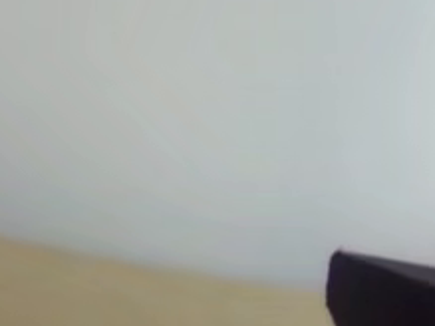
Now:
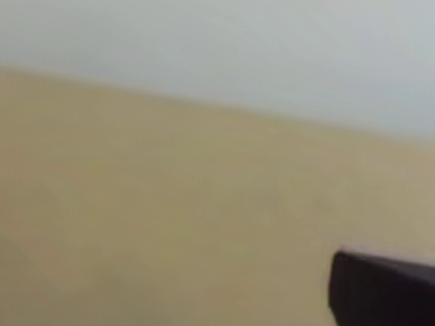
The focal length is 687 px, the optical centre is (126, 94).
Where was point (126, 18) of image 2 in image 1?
[4, 163]
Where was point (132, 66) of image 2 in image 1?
[9, 210]
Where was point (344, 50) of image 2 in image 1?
[218, 199]
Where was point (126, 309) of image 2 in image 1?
out of view
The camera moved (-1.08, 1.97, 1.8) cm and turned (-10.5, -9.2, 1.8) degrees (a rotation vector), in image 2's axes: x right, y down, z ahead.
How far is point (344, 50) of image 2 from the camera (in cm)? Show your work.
Match in image 1: (218, 199)
Lens distortion: too large to triangulate
Depth ~ 65.9 cm
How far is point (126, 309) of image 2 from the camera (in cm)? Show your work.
Match in image 1: out of view, so can't triangulate
Depth ~ 30.5 cm
